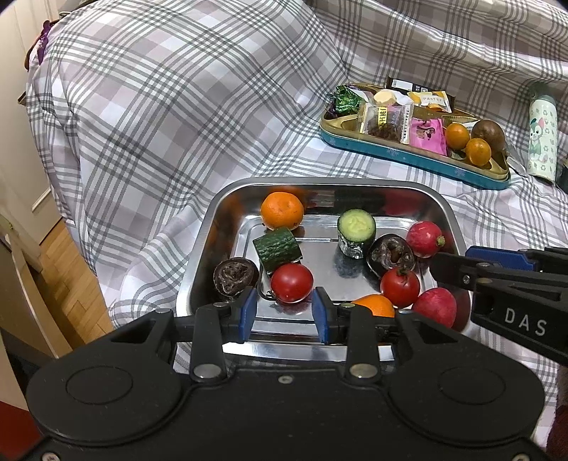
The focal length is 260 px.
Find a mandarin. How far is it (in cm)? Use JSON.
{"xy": [282, 215], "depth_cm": 25.5}
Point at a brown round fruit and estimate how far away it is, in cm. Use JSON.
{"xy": [490, 133], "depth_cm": 28.4}
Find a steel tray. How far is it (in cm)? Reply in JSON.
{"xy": [440, 206], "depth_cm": 24.4}
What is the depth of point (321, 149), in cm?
36.9
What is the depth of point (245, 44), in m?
0.31
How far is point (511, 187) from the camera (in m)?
0.28
